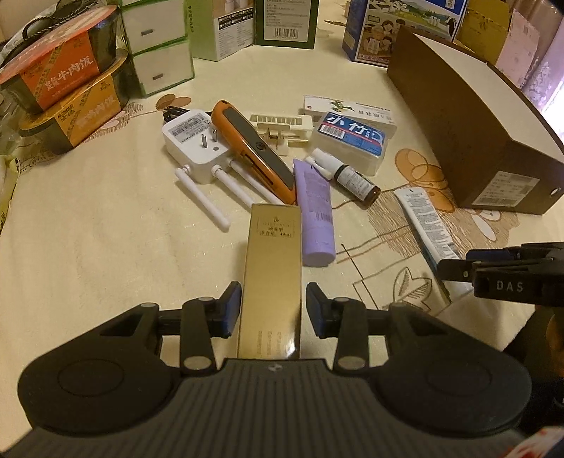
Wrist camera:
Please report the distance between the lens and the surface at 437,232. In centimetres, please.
The distance from the camera to the surface at 437,232 is 24.0 centimetres.

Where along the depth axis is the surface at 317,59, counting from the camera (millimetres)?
The depth of the surface at 317,59 is 448 millimetres.

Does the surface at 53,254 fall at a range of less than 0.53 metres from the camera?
Yes

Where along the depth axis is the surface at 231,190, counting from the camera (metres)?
Measured from the camera, the surface at 231,190 is 0.259 metres away.

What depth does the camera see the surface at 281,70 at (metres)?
The surface at 281,70 sits 0.411 metres from the camera.

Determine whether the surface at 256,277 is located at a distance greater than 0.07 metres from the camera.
Yes

